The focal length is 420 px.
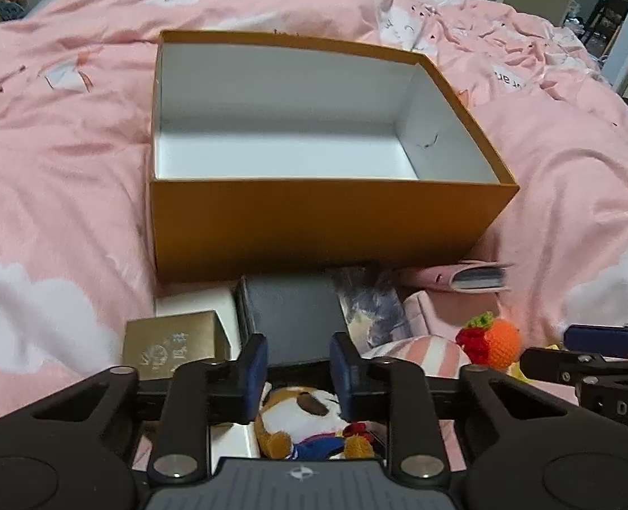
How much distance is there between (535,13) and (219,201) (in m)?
2.504

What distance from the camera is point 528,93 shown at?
1.964ft

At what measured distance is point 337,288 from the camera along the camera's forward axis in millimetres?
342

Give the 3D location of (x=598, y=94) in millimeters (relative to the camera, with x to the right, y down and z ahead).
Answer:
(549, -301, 628)

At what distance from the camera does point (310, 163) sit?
0.454m

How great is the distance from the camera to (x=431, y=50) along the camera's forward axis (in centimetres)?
73.4

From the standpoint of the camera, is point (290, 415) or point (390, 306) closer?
point (290, 415)

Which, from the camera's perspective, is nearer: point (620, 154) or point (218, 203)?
point (218, 203)

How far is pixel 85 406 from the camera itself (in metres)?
0.081

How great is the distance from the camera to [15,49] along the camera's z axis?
0.429 meters

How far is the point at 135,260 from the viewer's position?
28.3 centimetres

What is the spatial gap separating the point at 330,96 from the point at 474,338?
31.9cm

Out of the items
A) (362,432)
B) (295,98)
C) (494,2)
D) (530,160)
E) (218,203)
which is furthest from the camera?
(494,2)

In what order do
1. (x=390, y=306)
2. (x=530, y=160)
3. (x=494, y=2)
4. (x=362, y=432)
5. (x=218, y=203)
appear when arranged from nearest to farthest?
(x=362, y=432) < (x=218, y=203) < (x=390, y=306) < (x=530, y=160) < (x=494, y=2)

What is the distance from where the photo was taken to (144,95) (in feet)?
1.406

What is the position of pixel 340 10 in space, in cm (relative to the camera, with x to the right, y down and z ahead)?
(4.5, -39.4, 59.7)

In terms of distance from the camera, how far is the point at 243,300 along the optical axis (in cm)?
29.8

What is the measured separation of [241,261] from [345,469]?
0.274 meters

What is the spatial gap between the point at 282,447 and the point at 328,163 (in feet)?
1.072

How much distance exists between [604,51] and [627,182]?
14.410ft

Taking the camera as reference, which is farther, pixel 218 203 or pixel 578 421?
pixel 218 203

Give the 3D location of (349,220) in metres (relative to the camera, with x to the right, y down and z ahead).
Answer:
(0.027, -0.026, 0.313)

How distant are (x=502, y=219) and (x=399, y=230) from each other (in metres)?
0.117
